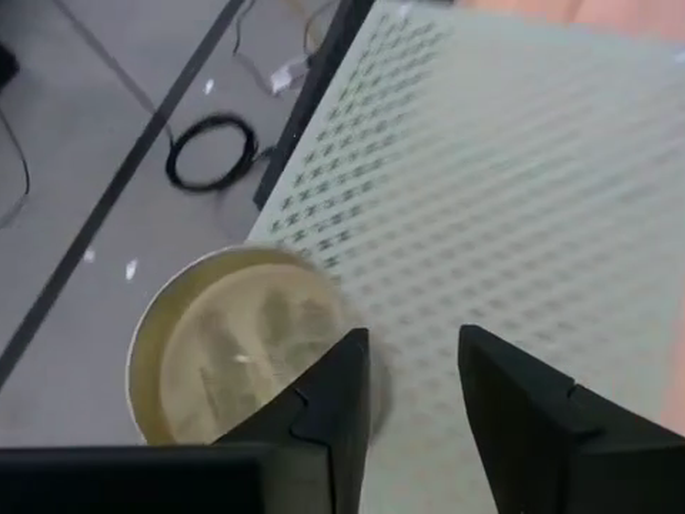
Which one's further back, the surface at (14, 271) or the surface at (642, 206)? surface at (14, 271)
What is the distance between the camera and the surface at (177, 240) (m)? 1.40
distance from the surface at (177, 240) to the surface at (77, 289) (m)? 0.34
